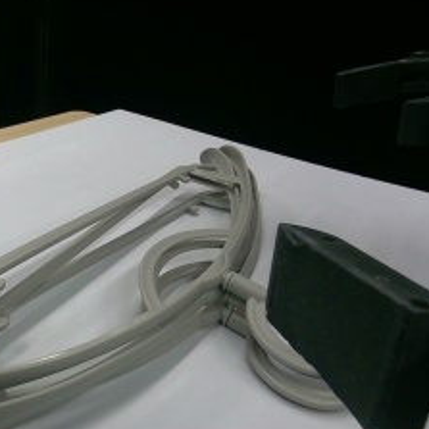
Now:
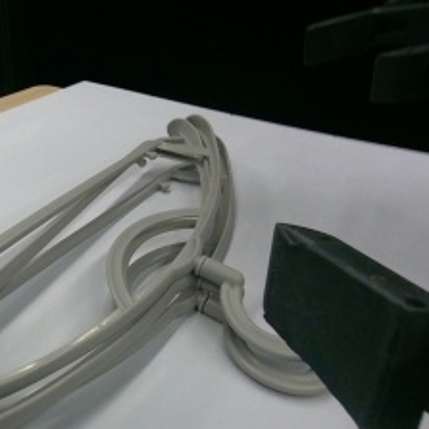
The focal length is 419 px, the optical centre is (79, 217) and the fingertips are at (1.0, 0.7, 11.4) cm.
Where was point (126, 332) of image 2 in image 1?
[155, 333]
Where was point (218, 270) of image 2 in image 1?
[245, 285]
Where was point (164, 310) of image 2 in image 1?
[190, 320]
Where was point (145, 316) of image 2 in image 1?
[173, 321]
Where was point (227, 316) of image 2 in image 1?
[253, 329]
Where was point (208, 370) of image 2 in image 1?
[230, 379]
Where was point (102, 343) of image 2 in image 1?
[133, 340]
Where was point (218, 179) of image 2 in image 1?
[248, 205]
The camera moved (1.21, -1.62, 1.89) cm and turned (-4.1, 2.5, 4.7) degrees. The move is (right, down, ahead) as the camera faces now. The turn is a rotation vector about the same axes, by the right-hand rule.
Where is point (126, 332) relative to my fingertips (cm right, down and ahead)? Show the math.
Same point in image 1: (155, 333)
Lens distortion: small
Corrected for the turn = (155, 333) rotated by (4.1, -2.5, -4.7) degrees = (143, 295)
Disparity in y = 295 - 332 = -37 px
Pixels from centre = 295 - 217 = 78 px
Depth = (focal length · move down - pixels from centre · move ahead) / disparity = (419 · (-1.62) - 78 · 1.89) / (-37) = (-678.78 - 147.42) / (-37) = -826.2 / (-37) = 22.3 cm
Right of the camera = (x - centre x) · depth / focal length = (126 - 79) · 22.3 / 419 = 2.5 cm
Down from the camera = (y - centre y) · depth / focal length = (332 - 217) · 22.3 / 419 = 6.1 cm
Offset = (right, down, depth) - fingertips = (2.5, 6.1, 22.3) - (1.0, 0.7, 11.4) = (1.5, 5.4, 10.9) cm
Would the fingertips close on that exact spot? no
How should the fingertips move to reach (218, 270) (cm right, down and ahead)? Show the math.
Same point in image 1: (245, 285)
Lens distortion: small
Corrected for the turn = (245, 285) rotated by (4.1, -2.5, -4.7) degrees = (227, 241)
Disparity in y = 241 - 270 = -29 px
Pixels from centre = 241 - 217 = 24 px
Depth = (focal length · move down - pixels from centre · move ahead) / disparity = (419 · (-1.62) - 24 · 1.89) / (-29) = (-678.78 - 45.36) / (-29) = -724.14 / (-29) = 25.0 cm
Right of the camera = (x - centre x) · depth / focal length = (218 - 79) · 25.0 / 419 = 8.3 cm
Down from the camera = (y - centre y) · depth / focal length = (270 - 217) · 25.0 / 419 = 3.2 cm
Offset = (right, down, depth) - fingertips = (8.3, 3.2, 25.0) - (1.0, 0.7, 11.4) = (7.3, 2.5, 13.6) cm
Would the fingertips close on that exact spot? no
